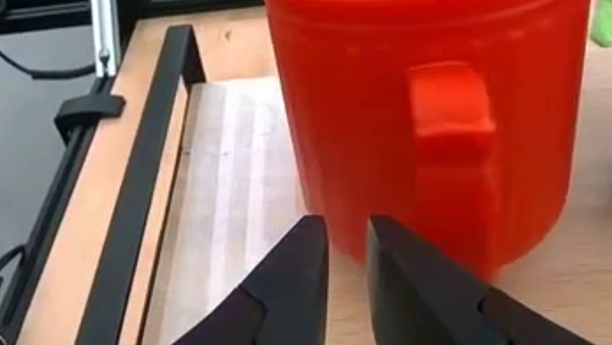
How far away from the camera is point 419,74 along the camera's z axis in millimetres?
111

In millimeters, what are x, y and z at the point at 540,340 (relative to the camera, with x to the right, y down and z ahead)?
(26, 18, 63)

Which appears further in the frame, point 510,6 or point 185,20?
point 185,20

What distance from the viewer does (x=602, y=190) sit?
20.6 cm

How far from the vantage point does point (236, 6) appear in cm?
63.3

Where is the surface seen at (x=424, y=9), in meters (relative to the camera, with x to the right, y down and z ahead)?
(0.023, -0.031, 0.107)

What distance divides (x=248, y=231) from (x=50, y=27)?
556 millimetres

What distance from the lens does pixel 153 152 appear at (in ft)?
0.65

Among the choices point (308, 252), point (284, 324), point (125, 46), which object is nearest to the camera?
point (284, 324)

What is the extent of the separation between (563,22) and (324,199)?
0.224ft

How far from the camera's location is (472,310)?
0.07 metres

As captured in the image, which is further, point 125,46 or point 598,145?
point 125,46

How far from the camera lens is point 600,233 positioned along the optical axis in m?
0.19

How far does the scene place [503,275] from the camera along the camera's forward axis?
185 millimetres

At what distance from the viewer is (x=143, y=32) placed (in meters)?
0.61

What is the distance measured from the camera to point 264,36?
589 mm

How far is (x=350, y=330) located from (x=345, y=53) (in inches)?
3.66

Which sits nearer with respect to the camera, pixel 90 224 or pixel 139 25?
pixel 90 224

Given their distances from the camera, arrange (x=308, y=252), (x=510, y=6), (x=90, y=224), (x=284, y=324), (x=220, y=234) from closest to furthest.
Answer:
(x=284, y=324) < (x=308, y=252) < (x=510, y=6) < (x=220, y=234) < (x=90, y=224)

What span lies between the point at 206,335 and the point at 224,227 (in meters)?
0.15

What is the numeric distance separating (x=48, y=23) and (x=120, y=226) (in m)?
0.56

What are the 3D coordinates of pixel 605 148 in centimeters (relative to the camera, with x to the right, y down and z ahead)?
(11.7, -0.9, 22.1)
